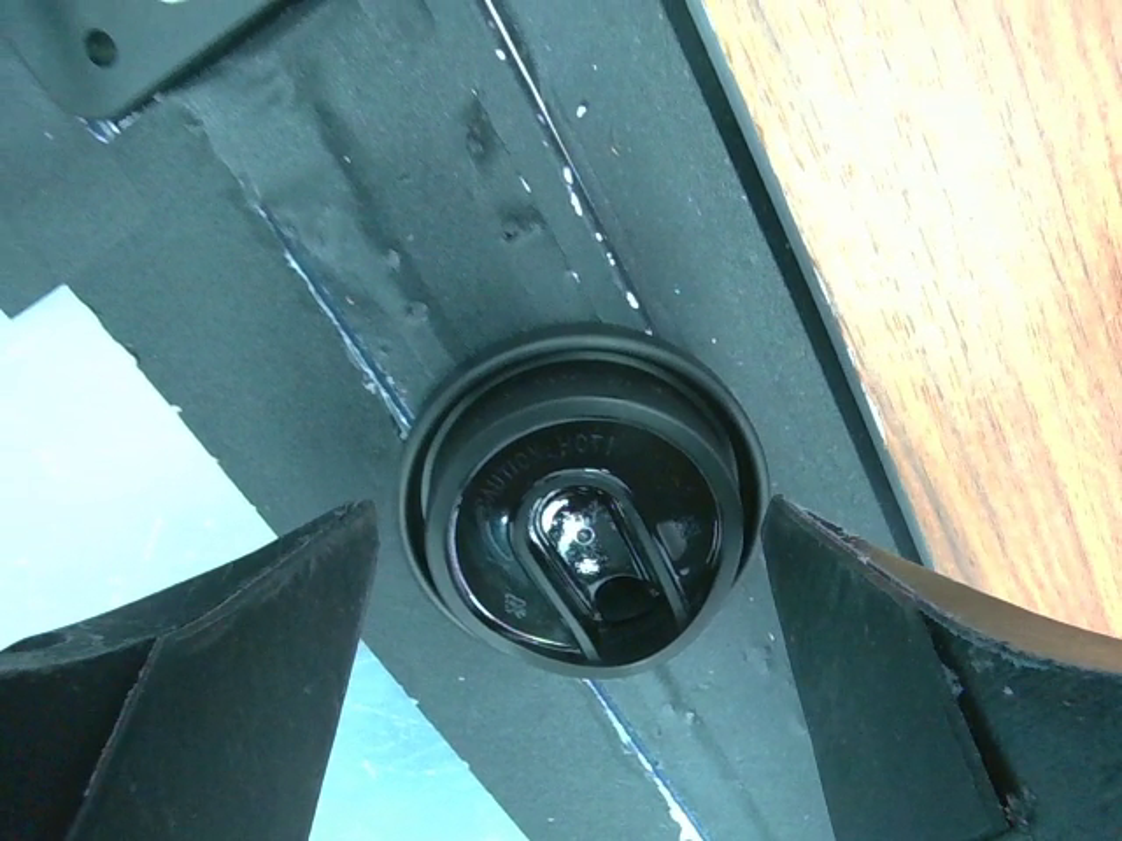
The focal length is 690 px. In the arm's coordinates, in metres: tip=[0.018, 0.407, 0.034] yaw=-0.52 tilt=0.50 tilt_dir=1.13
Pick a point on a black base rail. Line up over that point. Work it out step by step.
Black base rail: at (351, 209)
Where the gripper would land: (568, 514)
Gap right in the picture ≈ -0.047 m
Gap up in the picture ≈ 0.062 m
Picture right, in the arm's axes = (cos(yaw), sin(yaw)) = (cos(-0.52), sin(-0.52)) = (0.868, -0.497)
Picture up, in the arm's axes = (-sin(yaw), cos(yaw)) = (0.497, 0.868)
Move = gap right * picture right + gap up * picture up = -0.047 * (0.868, -0.497) + 0.062 * (0.497, 0.868) = (-0.010, 0.077) m
Target = tip + move = (0.018, 0.407) + (-0.010, 0.077) = (0.008, 0.484) m
Length of the move = sqrt((-0.010)^2 + 0.077^2) = 0.078 m
Already lined up (within 0.02 m)? 0.078 >= 0.02, so no
